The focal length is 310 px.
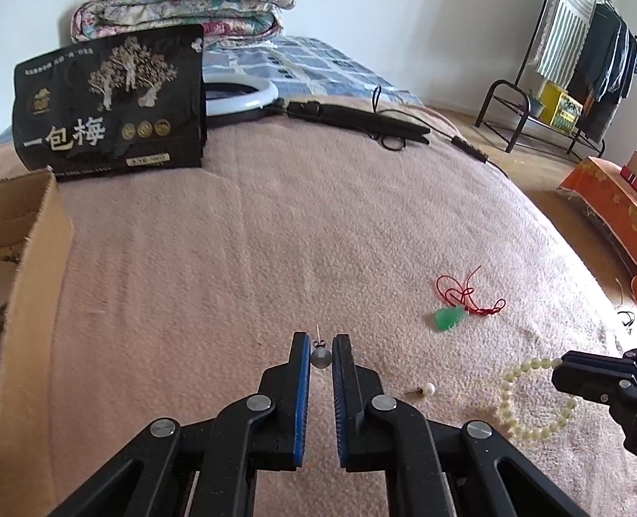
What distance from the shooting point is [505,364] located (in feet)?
0.639

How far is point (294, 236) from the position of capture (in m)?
0.248

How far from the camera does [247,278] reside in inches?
8.39

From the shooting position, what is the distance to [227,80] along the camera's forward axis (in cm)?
49.2

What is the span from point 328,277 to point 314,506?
0.505ft

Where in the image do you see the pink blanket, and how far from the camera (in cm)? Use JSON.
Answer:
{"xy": [268, 229], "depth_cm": 24.9}

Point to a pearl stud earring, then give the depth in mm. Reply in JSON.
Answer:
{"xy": [320, 358], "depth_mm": 119}

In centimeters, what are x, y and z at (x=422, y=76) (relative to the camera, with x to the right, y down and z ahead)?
(63.7, -112.3, 159.4)

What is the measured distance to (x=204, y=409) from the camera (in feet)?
0.481

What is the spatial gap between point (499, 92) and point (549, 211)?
987 millimetres

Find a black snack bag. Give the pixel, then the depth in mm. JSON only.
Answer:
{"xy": [112, 108], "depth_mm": 233}

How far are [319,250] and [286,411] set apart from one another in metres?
0.171

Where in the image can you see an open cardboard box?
(31, 309)

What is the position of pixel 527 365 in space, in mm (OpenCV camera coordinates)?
(167, 85, 195)

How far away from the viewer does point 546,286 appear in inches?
10.39

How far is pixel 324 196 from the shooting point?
0.969 feet

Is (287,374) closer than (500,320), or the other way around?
(287,374)

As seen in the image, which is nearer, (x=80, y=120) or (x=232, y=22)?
(x=80, y=120)

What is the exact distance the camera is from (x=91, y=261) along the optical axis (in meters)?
0.195

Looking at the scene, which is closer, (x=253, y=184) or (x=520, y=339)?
(x=520, y=339)

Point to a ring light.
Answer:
(242, 93)

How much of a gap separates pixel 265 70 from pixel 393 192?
1.813 ft
